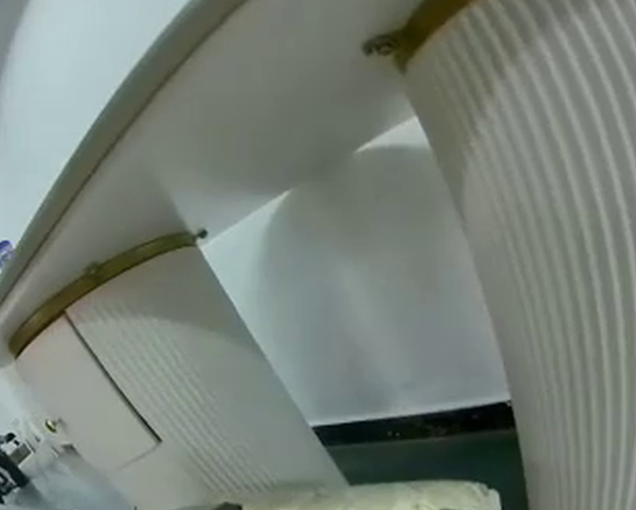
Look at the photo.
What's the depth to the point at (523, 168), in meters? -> I'd say 0.19 m.
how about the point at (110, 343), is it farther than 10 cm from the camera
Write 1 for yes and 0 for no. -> 1
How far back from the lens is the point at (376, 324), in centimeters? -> The camera is 71 cm from the point at (376, 324).
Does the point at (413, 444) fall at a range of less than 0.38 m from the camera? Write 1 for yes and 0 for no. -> 0
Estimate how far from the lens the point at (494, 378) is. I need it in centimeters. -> About 61 cm.
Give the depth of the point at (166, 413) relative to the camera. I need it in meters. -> 0.38 m from the camera.
